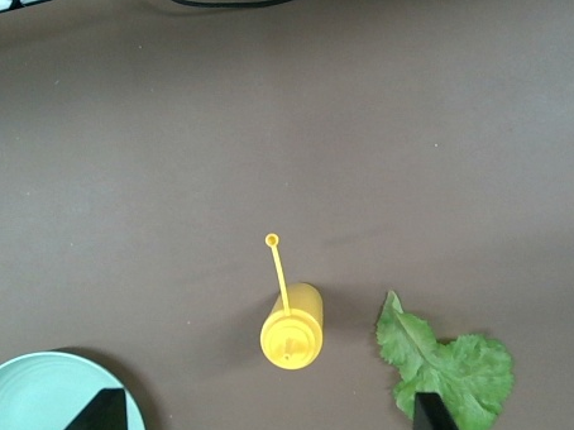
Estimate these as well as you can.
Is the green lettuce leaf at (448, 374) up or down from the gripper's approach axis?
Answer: Go down.
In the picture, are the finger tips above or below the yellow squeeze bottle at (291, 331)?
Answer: The finger tips appear below the yellow squeeze bottle at (291, 331) in the picture.
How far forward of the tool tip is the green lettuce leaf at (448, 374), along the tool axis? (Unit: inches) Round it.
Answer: 12 inches more.
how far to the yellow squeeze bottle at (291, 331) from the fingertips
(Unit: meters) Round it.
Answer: Estimated at 0.20 meters.
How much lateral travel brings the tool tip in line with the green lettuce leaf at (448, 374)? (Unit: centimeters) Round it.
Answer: Roughly 16 centimeters to the right.
